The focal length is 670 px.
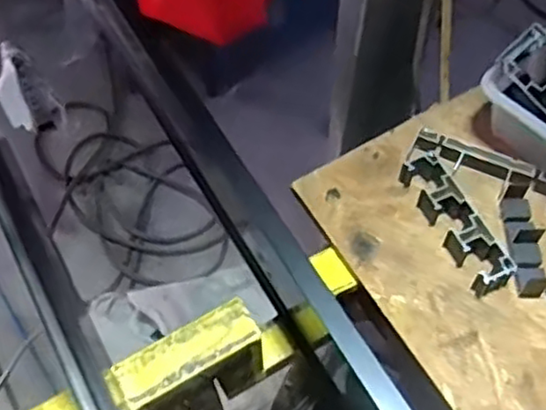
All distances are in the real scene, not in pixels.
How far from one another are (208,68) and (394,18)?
117.0 centimetres

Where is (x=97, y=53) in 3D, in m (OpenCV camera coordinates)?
(-0.480, -0.414, 1.818)

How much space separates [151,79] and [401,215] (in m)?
0.294

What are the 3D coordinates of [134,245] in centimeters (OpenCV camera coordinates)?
(-35.6, 10.4, 169.8)

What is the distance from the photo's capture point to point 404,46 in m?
0.758

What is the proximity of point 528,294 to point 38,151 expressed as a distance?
58.94 inches

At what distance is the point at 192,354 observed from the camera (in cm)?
57.1

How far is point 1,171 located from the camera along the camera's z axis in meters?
1.818

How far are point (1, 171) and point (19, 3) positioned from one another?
0.587m

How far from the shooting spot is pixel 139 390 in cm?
55.4

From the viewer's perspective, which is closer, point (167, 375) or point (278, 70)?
point (167, 375)

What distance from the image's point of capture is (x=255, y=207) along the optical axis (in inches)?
25.03

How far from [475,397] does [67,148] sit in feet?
4.849

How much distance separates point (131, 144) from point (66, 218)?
0.891 ft

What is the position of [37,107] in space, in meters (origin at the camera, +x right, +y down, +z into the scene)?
(-0.412, -0.171, 1.160)

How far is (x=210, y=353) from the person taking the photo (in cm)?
57.1

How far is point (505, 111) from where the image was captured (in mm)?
626

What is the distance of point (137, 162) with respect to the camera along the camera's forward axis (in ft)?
6.091

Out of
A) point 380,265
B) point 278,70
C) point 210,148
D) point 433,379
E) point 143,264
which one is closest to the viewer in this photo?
point 433,379

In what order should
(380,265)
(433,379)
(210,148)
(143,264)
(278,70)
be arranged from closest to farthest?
(433,379), (380,265), (210,148), (143,264), (278,70)

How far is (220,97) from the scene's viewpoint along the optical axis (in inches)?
73.72

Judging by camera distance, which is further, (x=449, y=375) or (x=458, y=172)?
(x=458, y=172)

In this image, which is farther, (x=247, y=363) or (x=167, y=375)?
(x=247, y=363)
